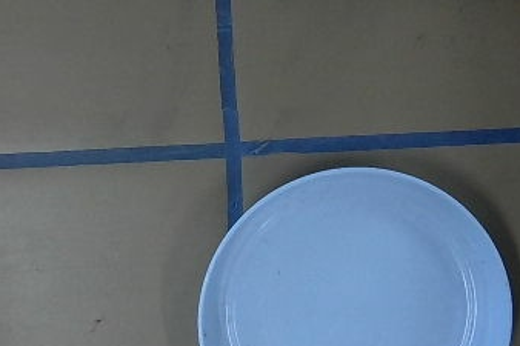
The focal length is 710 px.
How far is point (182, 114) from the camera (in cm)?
46.5
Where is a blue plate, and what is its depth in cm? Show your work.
Position in the image: (354, 300)
Edge pixels: (199, 319), (511, 319)
Apparent span = 511 - 199 = 312 px
True span ≈ 20.3 cm
Depth = focal length · true span / apparent span = 710 · 20.3 / 312 = 46.2 cm
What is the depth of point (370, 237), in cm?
47.1
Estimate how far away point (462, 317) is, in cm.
47.7
